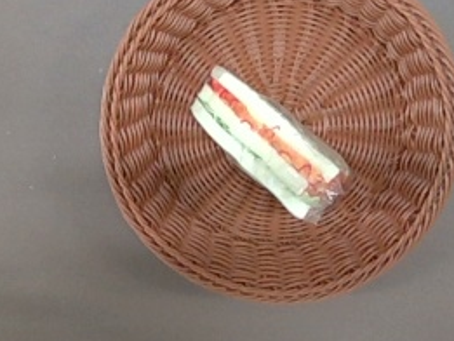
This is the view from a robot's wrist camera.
Query: Along a one-metre shelf, which could you line up fewer of, end to end: the basket at 188,225 or the sandwich?
Result: The basket.
Query: When packing a bag, which of the basket at 188,225 or the sandwich is the bulkier item to fit in?
Result: The basket.
